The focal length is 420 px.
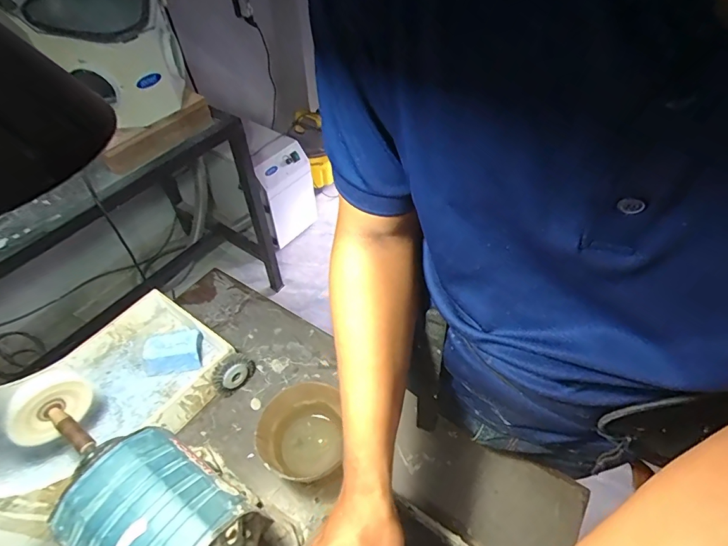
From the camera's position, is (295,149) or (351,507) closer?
(351,507)

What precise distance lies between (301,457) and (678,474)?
41.1cm

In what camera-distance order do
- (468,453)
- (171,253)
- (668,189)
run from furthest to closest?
1. (171,253)
2. (468,453)
3. (668,189)

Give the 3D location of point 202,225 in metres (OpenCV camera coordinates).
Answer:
(-0.648, -0.191, 1.702)

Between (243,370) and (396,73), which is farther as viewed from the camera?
(243,370)

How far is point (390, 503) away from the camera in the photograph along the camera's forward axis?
384mm

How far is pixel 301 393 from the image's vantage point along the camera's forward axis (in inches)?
22.57

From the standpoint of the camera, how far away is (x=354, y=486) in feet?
1.285

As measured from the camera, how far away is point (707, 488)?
0.991 ft

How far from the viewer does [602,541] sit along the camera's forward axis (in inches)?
12.97

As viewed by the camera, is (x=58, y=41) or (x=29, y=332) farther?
(x=29, y=332)

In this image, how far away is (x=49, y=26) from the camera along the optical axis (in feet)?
3.012

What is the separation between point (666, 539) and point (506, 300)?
0.199 m

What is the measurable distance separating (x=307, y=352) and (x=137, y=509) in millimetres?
339

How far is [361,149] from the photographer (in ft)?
1.121

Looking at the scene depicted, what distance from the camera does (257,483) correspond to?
564mm

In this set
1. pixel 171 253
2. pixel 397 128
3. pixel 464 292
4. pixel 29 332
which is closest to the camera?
pixel 397 128

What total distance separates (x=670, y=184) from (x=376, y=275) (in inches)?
9.99

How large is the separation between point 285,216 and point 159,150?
2.377ft

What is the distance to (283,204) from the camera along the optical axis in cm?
170.7

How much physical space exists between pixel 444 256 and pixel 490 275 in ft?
0.129

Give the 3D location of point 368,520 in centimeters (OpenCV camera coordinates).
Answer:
(0.4, 21.6, 37.1)

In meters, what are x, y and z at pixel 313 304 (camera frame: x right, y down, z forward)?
(-0.197, 0.121, 1.641)
